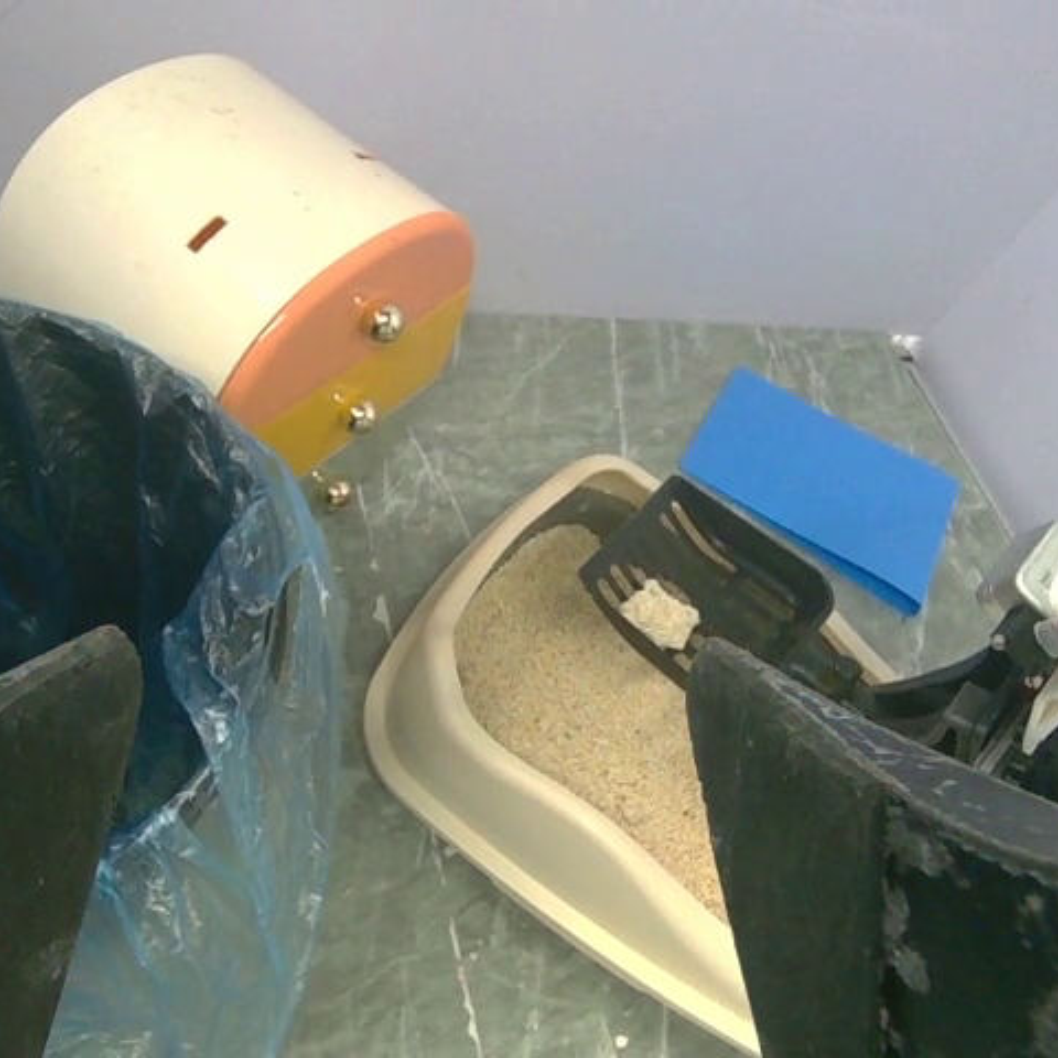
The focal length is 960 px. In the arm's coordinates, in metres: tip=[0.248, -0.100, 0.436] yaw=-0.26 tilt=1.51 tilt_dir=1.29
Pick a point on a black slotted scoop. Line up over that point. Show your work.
Black slotted scoop: at (688, 549)
Where the gripper would land: (270, 911)
Gap right in the picture ≈ 0.220 m
Gap up in the picture ≈ 0.234 m
Picture right, in the arm's axes = (cos(yaw), sin(yaw)) = (cos(-0.26), sin(-0.26)) = (0.966, -0.257)
Picture up, in the arm's axes = (-sin(yaw), cos(yaw)) = (0.257, 0.966)
Move = gap right × picture right + gap up × picture up = 0.220 × (0.966, -0.257) + 0.234 × (0.257, 0.966) = (0.273, 0.170) m
Target = tip + move = (0.248, -0.100) + (0.273, 0.170) = (0.521, 0.070) m
Length of the move = √(0.273² + 0.170²) = 0.322 m
Lined up to begin with (within 0.02 m)? 0.322 ≥ 0.02, so no
